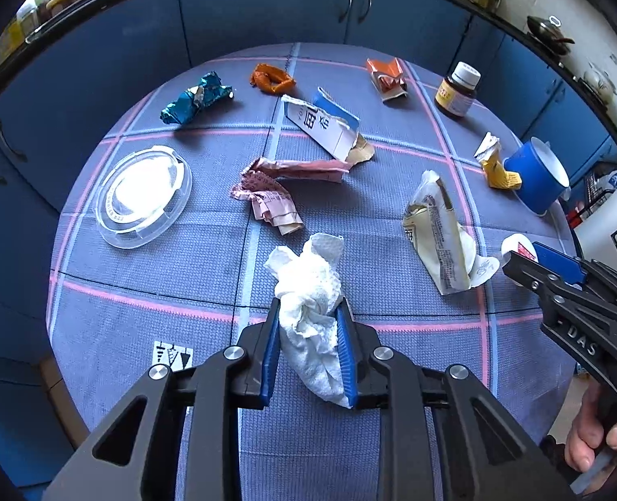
### How far from the camera would you say pixel (190,197) is (inches)? Leave out the unit.
6.3

### Need to know how much deeper pixel (490,235) is than pixel (396,442). Give it in inches. Leave out the unit.
5.1

### What distance is pixel (401,150) from the camera at (inches)? Leave out the unit.
7.7

